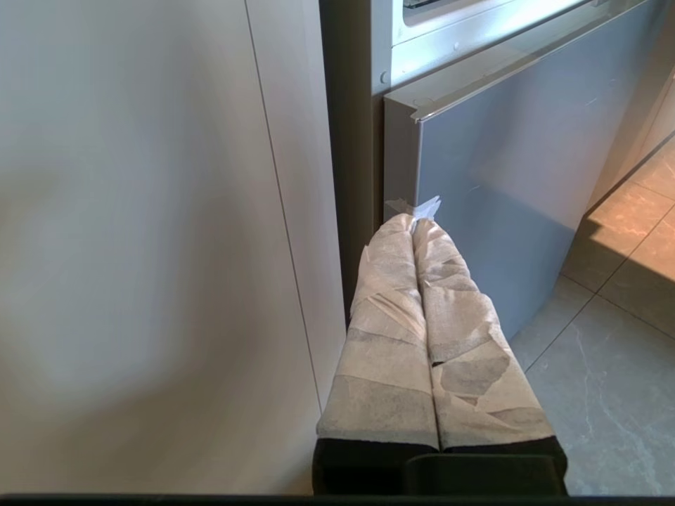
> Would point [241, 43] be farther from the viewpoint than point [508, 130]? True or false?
false
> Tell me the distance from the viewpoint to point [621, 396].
102.1 cm
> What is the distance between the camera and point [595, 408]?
100.5 cm
